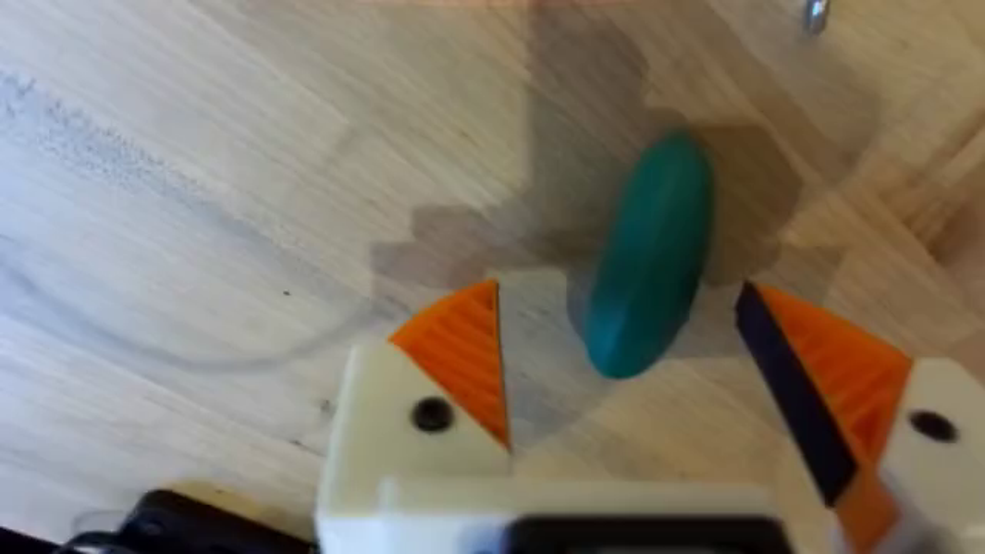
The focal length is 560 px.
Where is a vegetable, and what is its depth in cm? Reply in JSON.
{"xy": [653, 251], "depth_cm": 16.9}
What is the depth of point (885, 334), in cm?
23.1
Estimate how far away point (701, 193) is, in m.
0.166
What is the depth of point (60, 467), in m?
0.247
